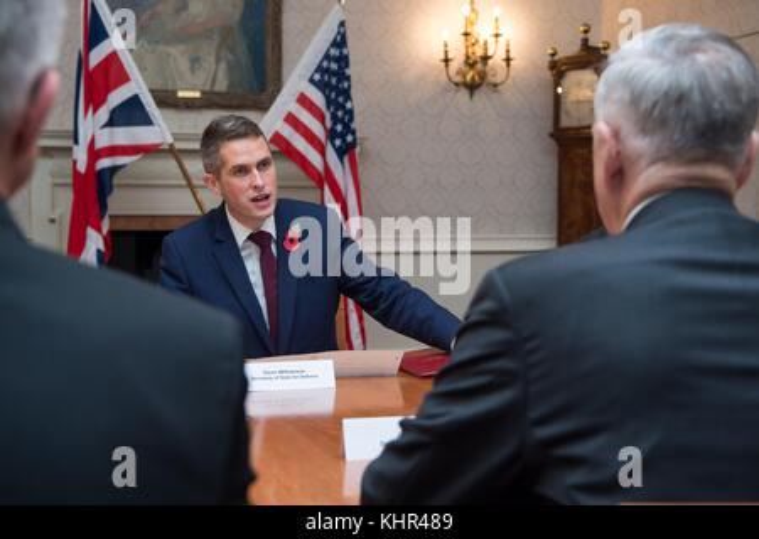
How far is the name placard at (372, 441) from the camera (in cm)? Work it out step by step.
Opposite edges: (341, 431), (400, 431)
Real size ≈ 11.4 cm
Size in the image = 400 - 341 = 59 px
Focal length ≈ 890 px
Depth = focal length · real size / size in the image = 890 · 11.4 / 59 = 172.0 cm
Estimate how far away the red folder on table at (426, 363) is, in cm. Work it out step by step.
Opposite edges: (400, 360), (447, 360)
Real size ≈ 14.2 cm
Size in the image = 447 - 400 = 47 px
Depth = focal length · real size / size in the image = 890 · 14.2 / 47 = 268.9 cm
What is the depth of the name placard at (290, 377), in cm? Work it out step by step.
Opposite edges: (247, 376), (334, 374)
Real size ≈ 23.8 cm
Size in the image = √((334 - 247)² + (376 - 374)²) = 87 px
Depth = focal length · real size / size in the image = 890 · 23.8 / 87 = 243.5 cm
